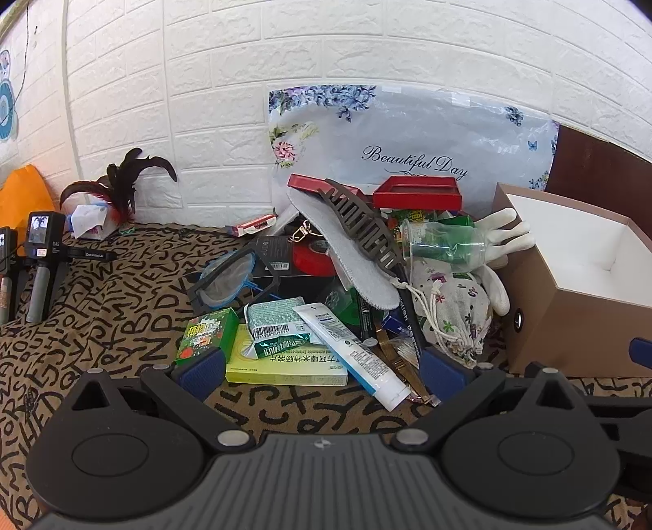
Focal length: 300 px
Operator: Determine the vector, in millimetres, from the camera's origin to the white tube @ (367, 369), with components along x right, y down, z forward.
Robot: 41, 82, 258
